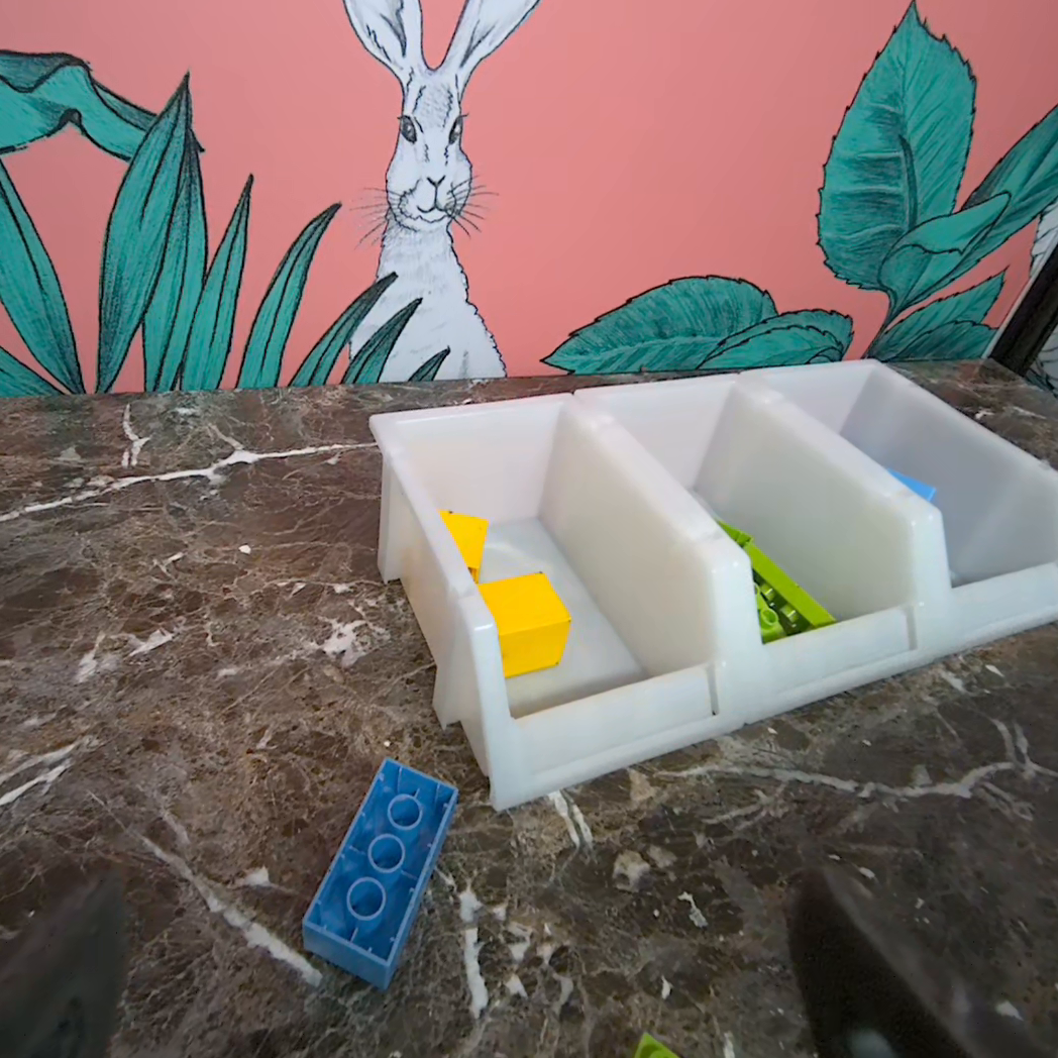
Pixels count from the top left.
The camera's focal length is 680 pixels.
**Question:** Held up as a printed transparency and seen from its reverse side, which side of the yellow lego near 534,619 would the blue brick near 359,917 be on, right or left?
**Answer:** Right

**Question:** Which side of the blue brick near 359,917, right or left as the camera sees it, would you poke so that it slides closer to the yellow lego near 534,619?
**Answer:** Left

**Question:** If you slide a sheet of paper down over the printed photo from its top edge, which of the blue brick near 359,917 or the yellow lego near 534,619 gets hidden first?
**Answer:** The yellow lego

